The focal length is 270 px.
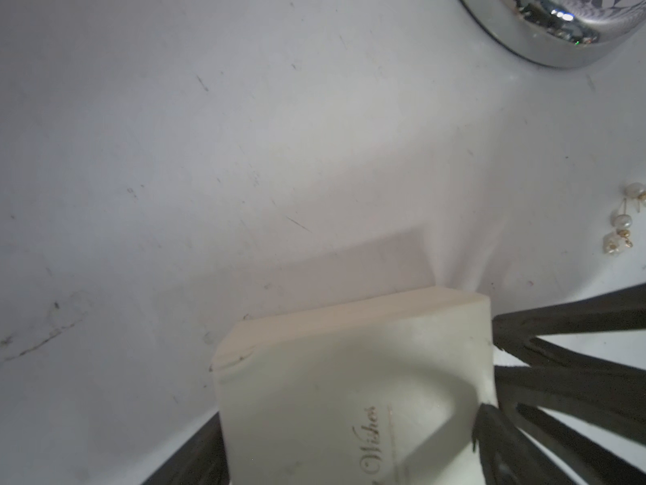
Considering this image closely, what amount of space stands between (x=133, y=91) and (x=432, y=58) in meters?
0.131

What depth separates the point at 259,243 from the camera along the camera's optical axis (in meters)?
0.114

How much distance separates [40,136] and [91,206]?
0.089 feet

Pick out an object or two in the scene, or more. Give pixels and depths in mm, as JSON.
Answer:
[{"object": "box", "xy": [352, 361], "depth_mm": 80}, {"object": "earrings", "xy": [625, 220], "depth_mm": 160}, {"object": "table", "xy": [143, 168], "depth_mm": 105}]

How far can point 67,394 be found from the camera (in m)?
0.099

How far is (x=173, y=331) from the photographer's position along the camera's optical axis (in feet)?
0.350

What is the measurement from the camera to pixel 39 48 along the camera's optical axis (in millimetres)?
98

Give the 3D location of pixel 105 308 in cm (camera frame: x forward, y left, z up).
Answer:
(10.2, 8.0, -2.3)

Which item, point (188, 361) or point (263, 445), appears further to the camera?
point (188, 361)

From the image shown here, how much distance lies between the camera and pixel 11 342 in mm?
96

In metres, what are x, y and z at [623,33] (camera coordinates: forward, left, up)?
(0.137, -0.154, 0.100)

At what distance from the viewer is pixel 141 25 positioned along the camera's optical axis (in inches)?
4.14

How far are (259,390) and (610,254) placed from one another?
210 millimetres

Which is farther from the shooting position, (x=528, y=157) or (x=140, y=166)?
(x=528, y=157)

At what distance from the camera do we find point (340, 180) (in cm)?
12.2

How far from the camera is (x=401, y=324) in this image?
3.25 inches

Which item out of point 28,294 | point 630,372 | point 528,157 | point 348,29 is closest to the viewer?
point 630,372

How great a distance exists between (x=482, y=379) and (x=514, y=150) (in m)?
0.116
